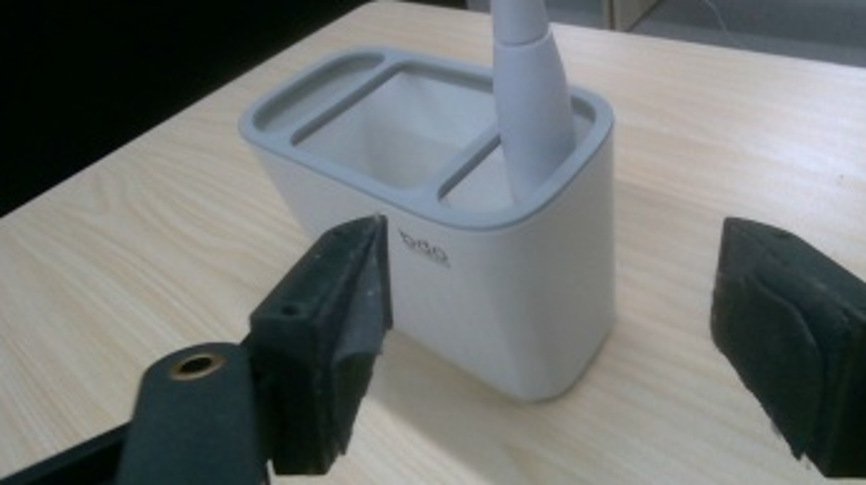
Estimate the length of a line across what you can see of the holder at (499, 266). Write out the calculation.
True size ≈ 12.2 cm
Edge pixels: (403, 330), (461, 63)
Apparent size = √((461 − 403)² + (330 − 63)²) = 273 px
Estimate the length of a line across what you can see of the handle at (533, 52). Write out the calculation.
True size ≈ 1.7 cm
Edge pixels: (495, 59), (557, 49)
Apparent size = √((557 − 495)² + (59 − 49)²) = 63 px
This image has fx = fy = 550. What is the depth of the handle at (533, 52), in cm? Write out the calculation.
Distance = focal length × true size ÷ apparent size = 550 × 1.7 ÷ 63 = 14.8 cm
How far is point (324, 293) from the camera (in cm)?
7.1
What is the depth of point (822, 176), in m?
0.303
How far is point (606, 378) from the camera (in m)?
0.237
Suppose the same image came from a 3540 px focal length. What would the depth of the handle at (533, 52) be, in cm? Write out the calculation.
Distance = focal length × true size ÷ apparent size = 3540 × 1.7 ÷ 63 = 95.5 cm
